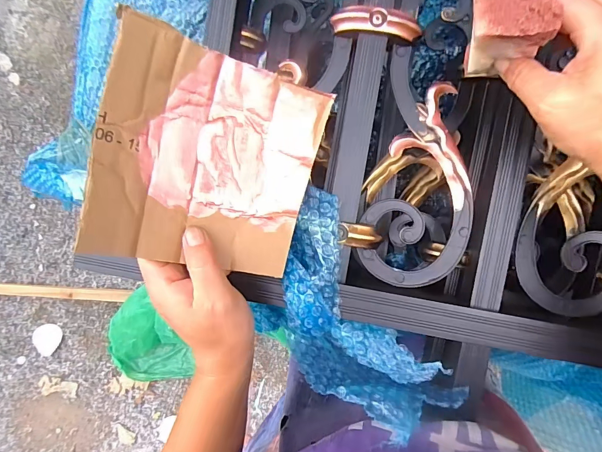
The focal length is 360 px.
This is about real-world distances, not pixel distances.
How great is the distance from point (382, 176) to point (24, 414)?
5.283 ft

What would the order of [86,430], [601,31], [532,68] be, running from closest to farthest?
[601,31]
[532,68]
[86,430]

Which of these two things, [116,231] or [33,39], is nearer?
[116,231]

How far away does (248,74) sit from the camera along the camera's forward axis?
269 mm

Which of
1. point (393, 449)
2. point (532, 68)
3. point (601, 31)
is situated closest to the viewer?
point (601, 31)

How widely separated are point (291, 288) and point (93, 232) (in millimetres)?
152

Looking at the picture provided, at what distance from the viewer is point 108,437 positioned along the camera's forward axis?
4.174 ft

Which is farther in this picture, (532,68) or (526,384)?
(526,384)

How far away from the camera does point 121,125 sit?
241mm

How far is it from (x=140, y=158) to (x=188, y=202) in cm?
4.4

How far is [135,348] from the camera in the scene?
122.3cm

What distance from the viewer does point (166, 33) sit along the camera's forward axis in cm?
24.0

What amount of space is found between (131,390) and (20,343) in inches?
18.11

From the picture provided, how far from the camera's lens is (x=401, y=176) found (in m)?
0.47

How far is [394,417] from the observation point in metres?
0.28

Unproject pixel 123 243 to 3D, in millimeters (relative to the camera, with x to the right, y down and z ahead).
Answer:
(-120, 12, 246)

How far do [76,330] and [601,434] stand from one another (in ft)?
4.81

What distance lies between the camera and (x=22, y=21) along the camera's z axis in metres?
1.40

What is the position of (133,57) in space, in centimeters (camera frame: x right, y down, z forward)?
(-10.6, -10.7, 23.1)

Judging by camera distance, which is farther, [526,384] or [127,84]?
[526,384]

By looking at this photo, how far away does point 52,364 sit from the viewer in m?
1.29

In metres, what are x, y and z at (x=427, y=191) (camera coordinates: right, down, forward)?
(0.142, -0.039, 0.399)

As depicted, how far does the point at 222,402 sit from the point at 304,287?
0.11 meters
